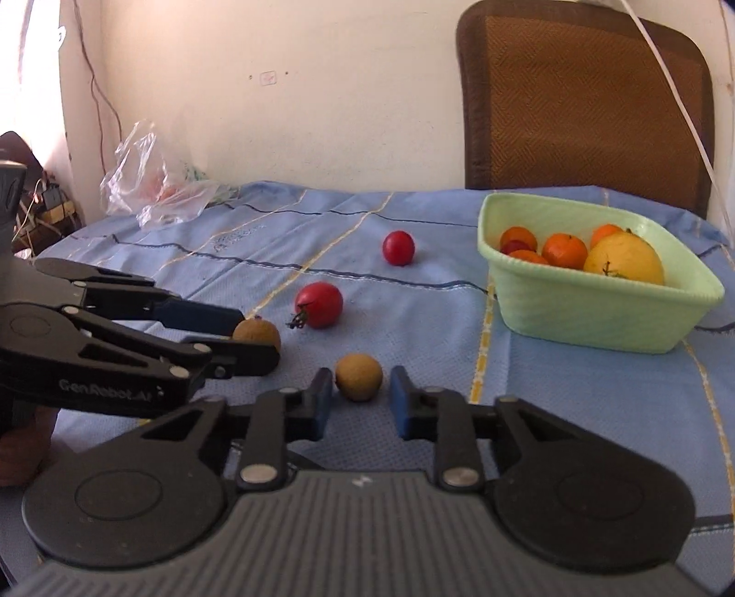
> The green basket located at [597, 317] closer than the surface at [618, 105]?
Yes.
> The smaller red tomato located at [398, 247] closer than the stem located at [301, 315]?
No.
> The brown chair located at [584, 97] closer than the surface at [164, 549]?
No.
